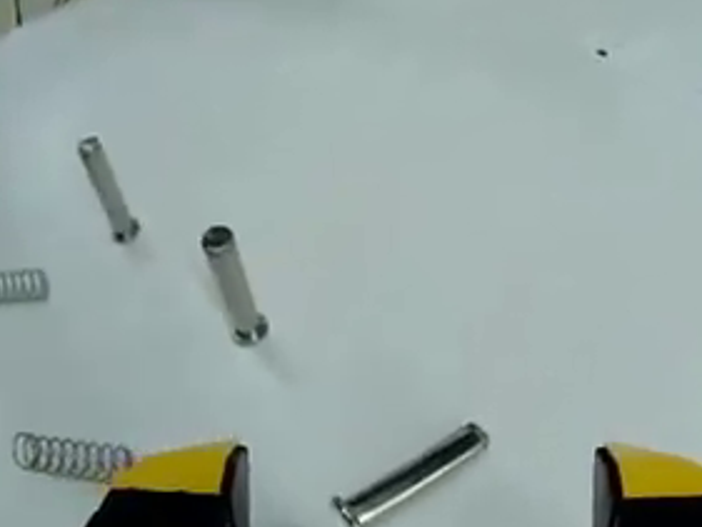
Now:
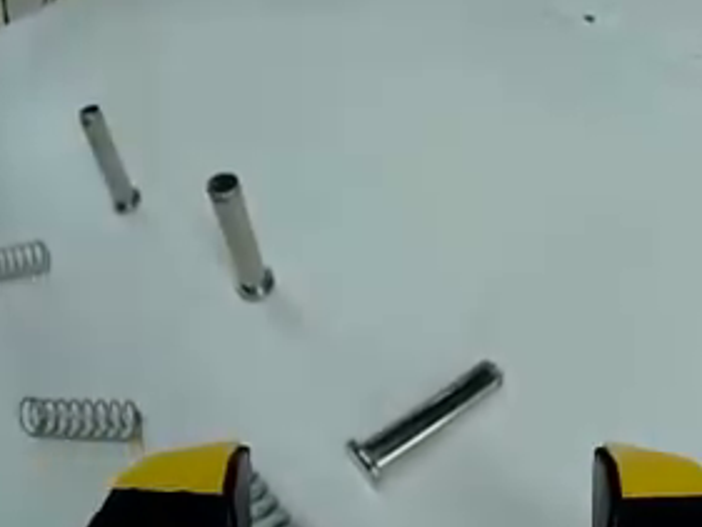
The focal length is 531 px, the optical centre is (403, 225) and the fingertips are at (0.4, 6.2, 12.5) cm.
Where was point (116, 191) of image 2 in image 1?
[114, 221]
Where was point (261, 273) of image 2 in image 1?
[255, 319]
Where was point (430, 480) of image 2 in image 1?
out of view
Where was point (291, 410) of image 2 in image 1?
[280, 457]
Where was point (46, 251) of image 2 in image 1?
[44, 279]
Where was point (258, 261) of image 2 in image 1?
[252, 308]
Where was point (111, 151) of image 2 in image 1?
[110, 181]
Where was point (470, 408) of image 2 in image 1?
[454, 470]
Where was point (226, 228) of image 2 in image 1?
[220, 278]
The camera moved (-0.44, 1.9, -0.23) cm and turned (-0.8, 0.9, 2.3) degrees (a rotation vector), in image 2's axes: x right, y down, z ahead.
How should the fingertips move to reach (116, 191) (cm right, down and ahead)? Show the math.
Match in image 1: (114, 221)
Lens distortion: too large to triangulate
Depth ≈ 23.9 cm
Right of the camera ≈ -14.5 cm
Down from the camera ≈ -1.7 cm
Offset = (right, down, depth) - fingertips = (-14.5, -1.7, 23.9) - (0.4, 6.2, 12.5) = (-14.9, -7.9, 11.4) cm
Would the fingertips close on that exact spot? no
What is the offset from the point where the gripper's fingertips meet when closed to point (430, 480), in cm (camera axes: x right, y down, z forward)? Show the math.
Match in image 1: out of view, so can't triangulate
Depth ≈ 16.2 cm
Right of the camera ≈ 0.9 cm
Down from the camera ≈ 8.5 cm
Offset = (right, down, depth) - fingertips = (0.9, 8.5, 16.2) - (0.4, 6.2, 12.5) = (0.5, 2.3, 3.7) cm
Would the fingertips close on that exact spot? no
